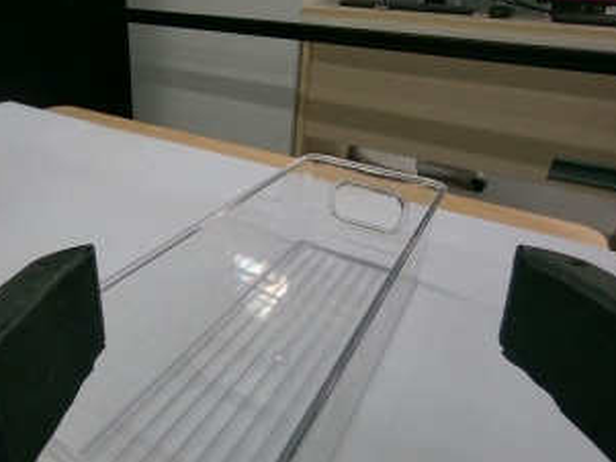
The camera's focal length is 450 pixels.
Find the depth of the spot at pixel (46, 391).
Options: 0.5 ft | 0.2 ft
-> 0.2 ft
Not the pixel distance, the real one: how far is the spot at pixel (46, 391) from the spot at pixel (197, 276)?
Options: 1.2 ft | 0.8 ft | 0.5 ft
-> 0.5 ft
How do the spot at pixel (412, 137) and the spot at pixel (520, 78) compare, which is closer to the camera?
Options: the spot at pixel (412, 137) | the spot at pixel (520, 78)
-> the spot at pixel (520, 78)
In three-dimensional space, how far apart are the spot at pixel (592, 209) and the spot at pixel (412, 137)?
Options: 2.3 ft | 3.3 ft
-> 3.3 ft
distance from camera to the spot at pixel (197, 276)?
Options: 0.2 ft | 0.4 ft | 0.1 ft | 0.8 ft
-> 0.8 ft
